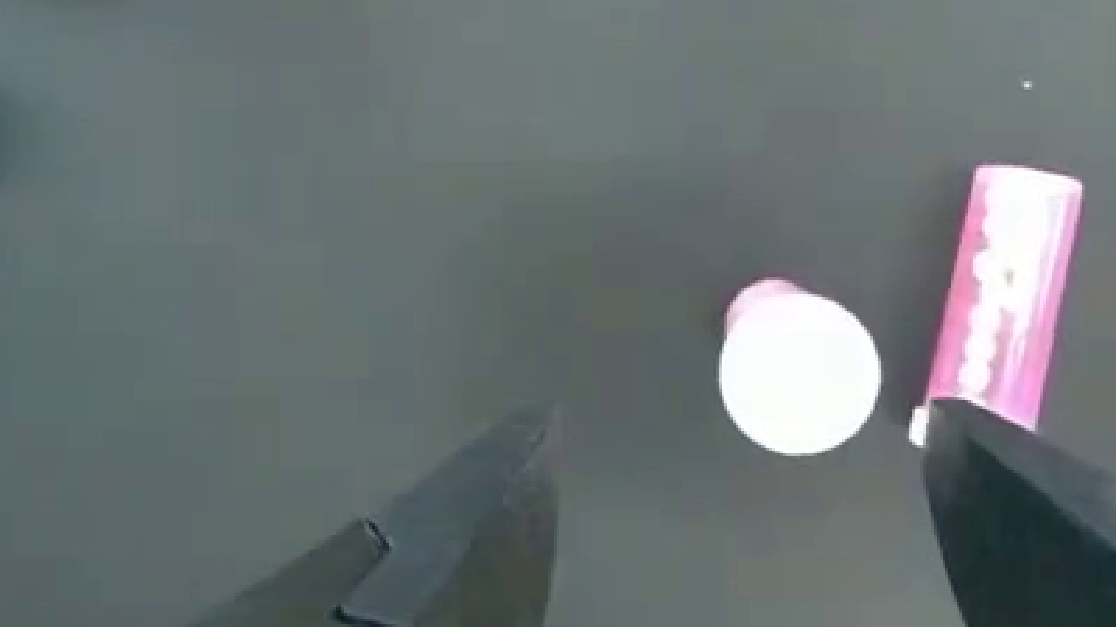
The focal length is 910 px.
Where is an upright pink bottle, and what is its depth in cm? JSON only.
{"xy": [798, 368], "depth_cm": 14.7}
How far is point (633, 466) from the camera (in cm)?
21.5
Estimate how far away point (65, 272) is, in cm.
21.6
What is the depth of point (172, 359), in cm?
21.7
